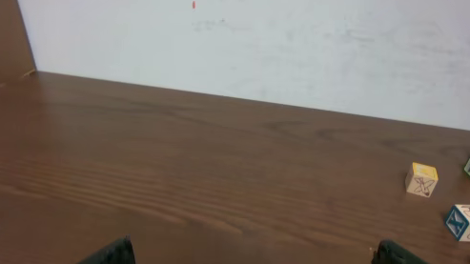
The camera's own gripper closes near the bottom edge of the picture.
If the gripper were to line up with the yellow-green cube, would it shift left or right?
Right, judging by the image.
how far ahead of the gripper tips is the yellow-green cube along its axis
Still 26.7 cm.
